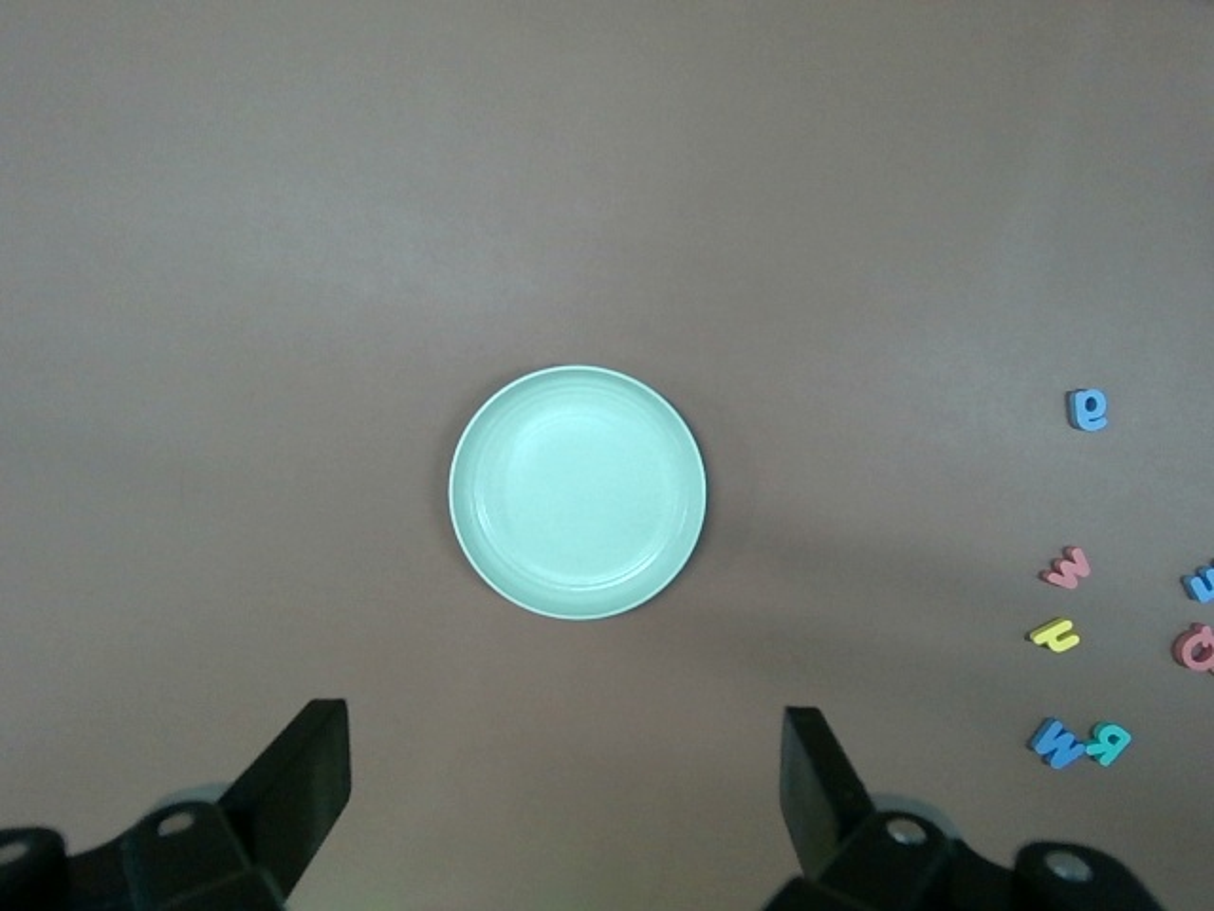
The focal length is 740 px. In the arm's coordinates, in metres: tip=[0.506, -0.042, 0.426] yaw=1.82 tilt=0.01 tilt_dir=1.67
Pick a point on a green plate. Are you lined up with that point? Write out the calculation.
Green plate: pixel (579, 490)
Going straight down, the gripper lands at: (597, 494)
Offset right in the image ≈ -0.014 m
Offset up in the image ≈ 0.003 m
Image right, in the arm's axes = (cos(yaw), sin(yaw)) = (cos(1.82), sin(1.82)) = (-0.247, 0.969)
Image up, in the arm's axes = (-sin(yaw), cos(yaw)) = (-0.969, -0.247)
Move = offset right × image right + offset up × image up = -0.014 × (-0.247, 0.969) + 0.003 × (-0.969, -0.247) = (0.001, -0.014) m
New position = tip + move = (0.506, -0.042) + (0.001, -0.014) = (0.507, -0.056) m
Length of the move = √(0.001² + (-0.014)²) = 0.014 m
Lined up (within 0.02 m)? 0.014 < 0.02, so yes
